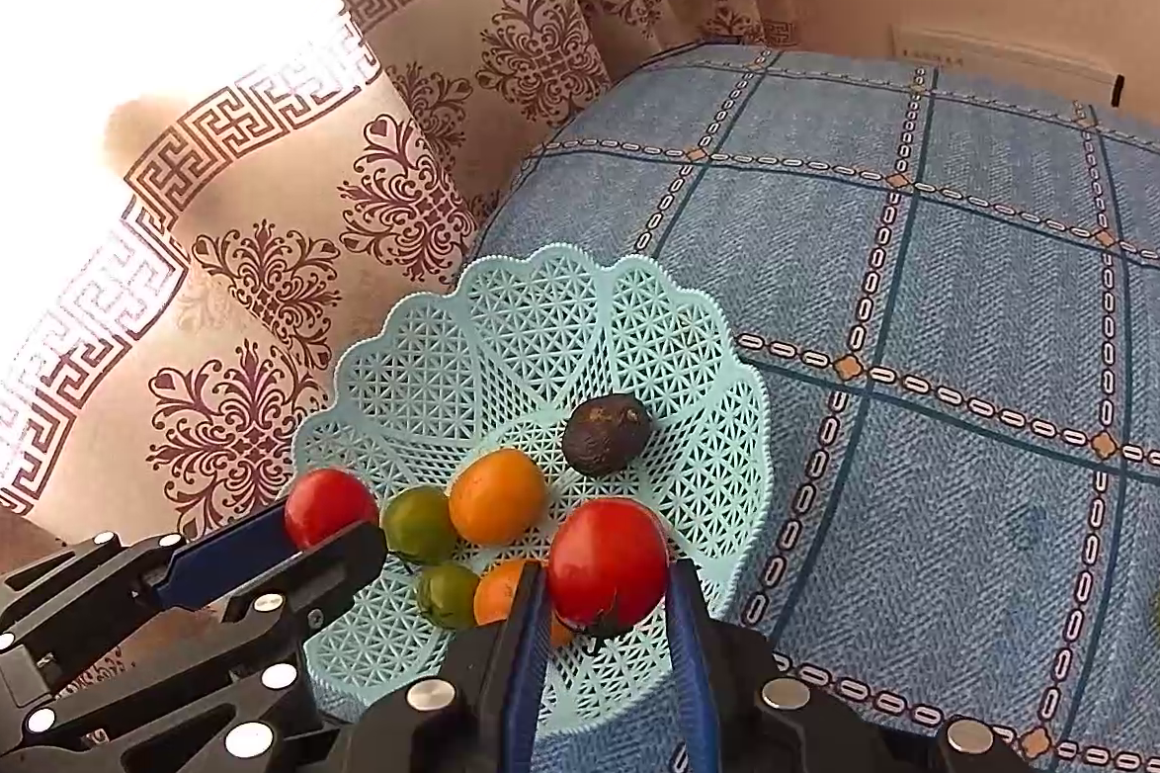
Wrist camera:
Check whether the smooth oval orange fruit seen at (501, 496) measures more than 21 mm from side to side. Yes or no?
yes

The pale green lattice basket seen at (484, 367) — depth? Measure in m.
~0.302 m

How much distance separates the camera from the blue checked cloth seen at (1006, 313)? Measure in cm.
~24.3 cm

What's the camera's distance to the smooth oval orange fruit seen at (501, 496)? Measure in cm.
~24.7 cm

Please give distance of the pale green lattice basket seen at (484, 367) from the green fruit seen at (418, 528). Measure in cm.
~9.1 cm

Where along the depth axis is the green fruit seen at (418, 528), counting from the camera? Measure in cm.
~25.3 cm

